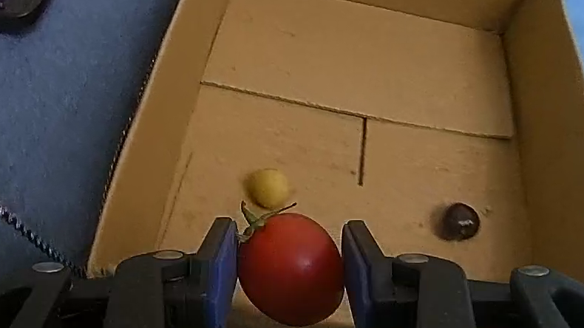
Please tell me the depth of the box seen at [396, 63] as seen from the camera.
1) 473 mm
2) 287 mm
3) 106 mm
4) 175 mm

1) 473 mm

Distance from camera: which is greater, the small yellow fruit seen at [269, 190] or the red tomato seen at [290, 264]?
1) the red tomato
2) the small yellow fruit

2) the small yellow fruit

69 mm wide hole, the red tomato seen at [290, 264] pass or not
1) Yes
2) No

1) Yes

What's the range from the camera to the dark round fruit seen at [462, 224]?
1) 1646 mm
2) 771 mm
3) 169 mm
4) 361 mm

4) 361 mm

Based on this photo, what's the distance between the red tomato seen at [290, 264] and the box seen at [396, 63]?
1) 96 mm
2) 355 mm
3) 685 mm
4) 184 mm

2) 355 mm

